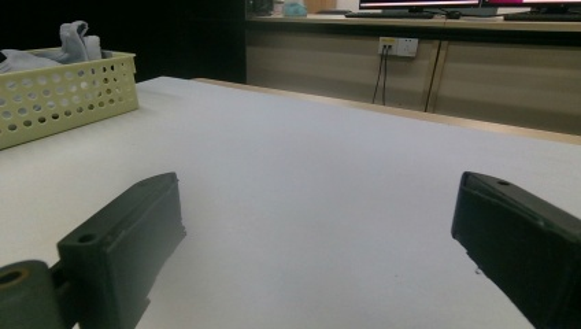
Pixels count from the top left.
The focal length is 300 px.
Is the surface at (350, 78) less than 290 cm away from where the picture was taken? Answer: yes
What's the camera depth reading for the surface at (418, 14) in cm? Answer: about 132 cm
how far away is the surface at (44, 251) from the camera in this shot
I need it in cm. Answer: about 21 cm
Please tell me the depth of the surface at (404, 52) as seen from the camera. I need it in cm. Answer: about 136 cm
Measure the surface at (350, 78) to the surface at (404, 52), straight line. I need it in cm. Answer: about 29 cm
What distance separates the surface at (28, 228) from the camera in cm? Answer: about 23 cm
